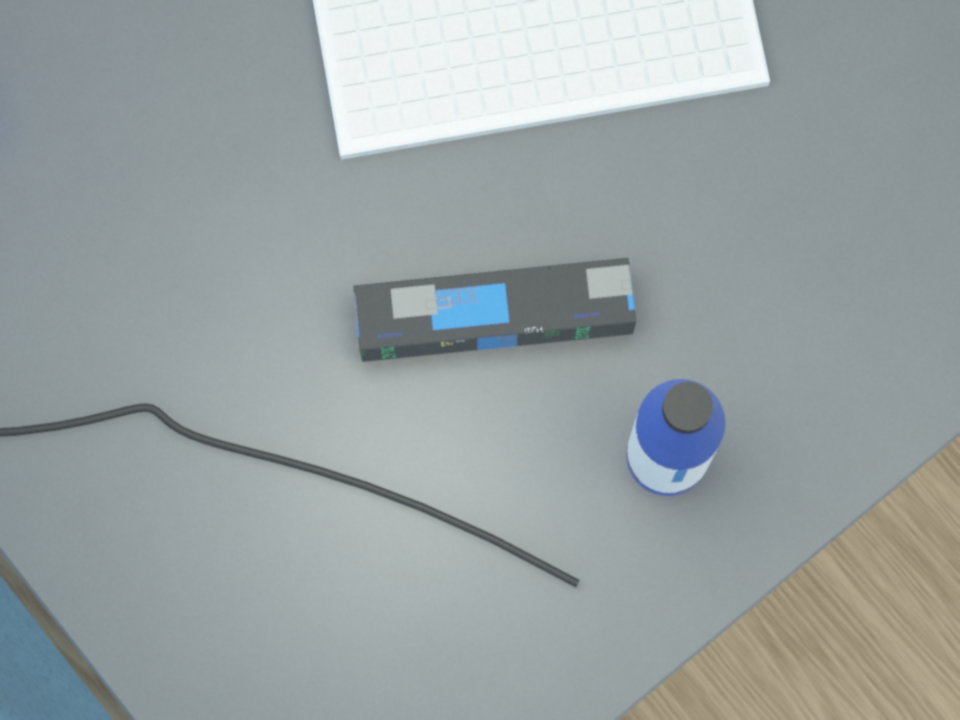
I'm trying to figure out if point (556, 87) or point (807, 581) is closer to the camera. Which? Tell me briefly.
Point (556, 87) is nearer.
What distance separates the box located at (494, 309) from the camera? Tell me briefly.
Around 1.64m.
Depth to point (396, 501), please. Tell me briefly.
Roughly 1.65m.
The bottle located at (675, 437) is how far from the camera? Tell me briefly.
About 1.50m.
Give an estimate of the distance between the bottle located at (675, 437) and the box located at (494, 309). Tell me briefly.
~0.19m
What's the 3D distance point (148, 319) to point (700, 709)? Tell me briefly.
About 1.07m.
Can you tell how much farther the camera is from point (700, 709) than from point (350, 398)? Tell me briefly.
0.89m more distance.
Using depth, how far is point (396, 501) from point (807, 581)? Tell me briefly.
~1.03m
